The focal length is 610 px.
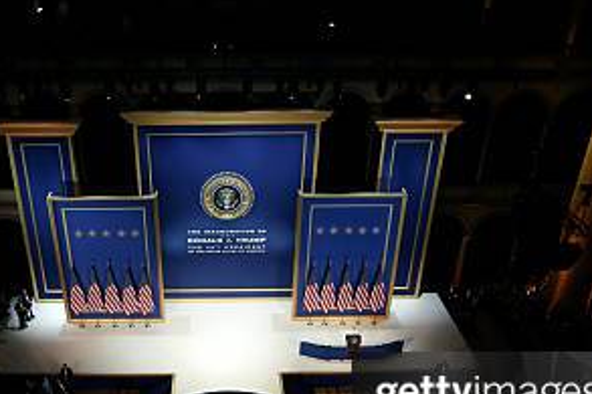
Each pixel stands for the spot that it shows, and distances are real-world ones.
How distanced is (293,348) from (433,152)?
226 inches

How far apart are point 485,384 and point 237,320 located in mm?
6148

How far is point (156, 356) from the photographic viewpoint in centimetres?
1397

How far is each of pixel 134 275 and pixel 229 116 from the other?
15.0 feet

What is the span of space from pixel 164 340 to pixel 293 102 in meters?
6.52

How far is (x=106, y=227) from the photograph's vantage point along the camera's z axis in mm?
14370

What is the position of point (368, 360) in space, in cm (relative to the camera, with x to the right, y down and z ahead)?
(172, 393, 1436)

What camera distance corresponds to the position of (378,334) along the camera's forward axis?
50.5 feet

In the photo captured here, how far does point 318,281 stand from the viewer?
1548cm

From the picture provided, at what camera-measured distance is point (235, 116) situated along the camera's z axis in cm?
1405

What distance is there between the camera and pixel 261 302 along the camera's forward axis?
53.1 ft

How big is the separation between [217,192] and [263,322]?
356 centimetres

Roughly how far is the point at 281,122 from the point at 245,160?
127 centimetres

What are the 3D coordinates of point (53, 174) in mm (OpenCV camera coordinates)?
(-5747, -520, 14064)

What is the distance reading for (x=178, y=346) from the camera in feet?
47.2

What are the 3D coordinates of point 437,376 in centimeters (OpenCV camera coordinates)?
(296, 381, 1274)

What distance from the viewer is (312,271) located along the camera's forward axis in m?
15.4

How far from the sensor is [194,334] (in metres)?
14.8
